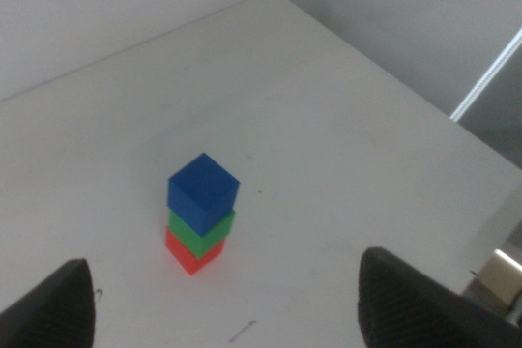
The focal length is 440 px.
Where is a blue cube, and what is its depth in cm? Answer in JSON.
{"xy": [202, 188], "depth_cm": 41.5}
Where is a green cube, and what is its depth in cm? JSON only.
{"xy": [198, 243], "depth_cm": 44.8}
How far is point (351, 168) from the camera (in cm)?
66.3
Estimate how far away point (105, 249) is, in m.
0.539
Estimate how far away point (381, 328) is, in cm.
10.5
